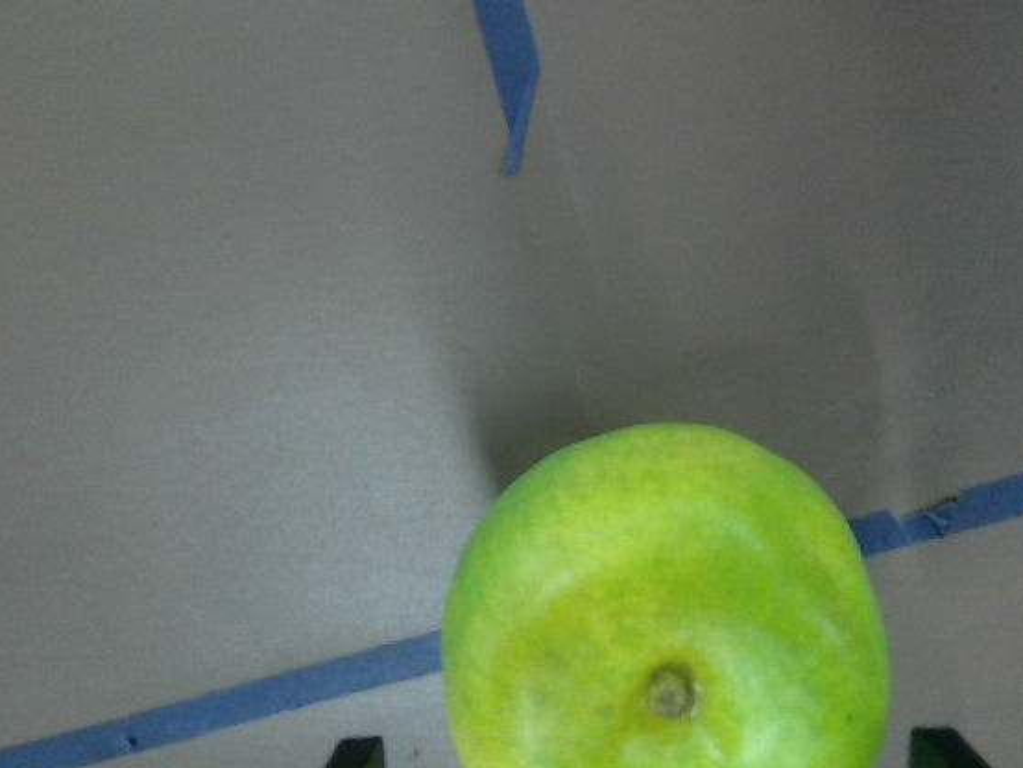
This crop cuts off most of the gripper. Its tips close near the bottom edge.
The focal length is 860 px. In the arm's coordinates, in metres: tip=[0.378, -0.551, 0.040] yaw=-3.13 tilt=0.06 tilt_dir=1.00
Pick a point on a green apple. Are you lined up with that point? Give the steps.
Green apple: at (667, 669)
Where the gripper would land: (641, 752)
Offset right in the image: about 0.003 m
Offset up in the image: about 0.025 m
Image right, in the arm's axes = (cos(yaw), sin(yaw)) = (cos(-3.13), sin(-3.13)) = (-1.000, -0.012)
Image up, in the arm's axes = (-sin(yaw), cos(yaw)) = (0.012, -1.000)
Move = offset right * image right + offset up * image up = 0.003 * (-1.000, -0.012) + 0.025 * (0.012, -1.000) = (-0.003, -0.025) m
Goal = tip + move = (0.378, -0.551) + (-0.003, -0.025) = (0.375, -0.576) m
Distance to move = sqrt((-0.003)^2 + (-0.025)^2) = 0.025 m
Lined up (within 0.02 m)? 0.025 >= 0.02, so no
